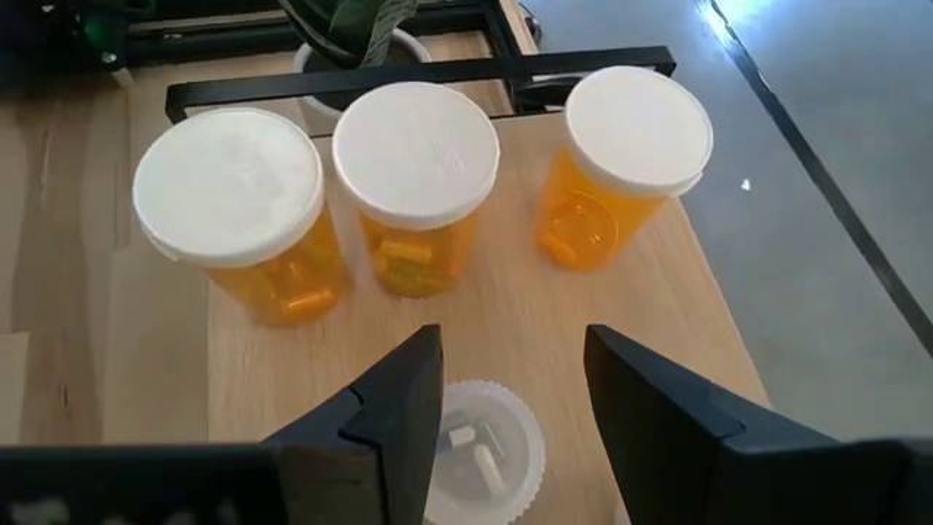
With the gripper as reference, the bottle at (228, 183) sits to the left.
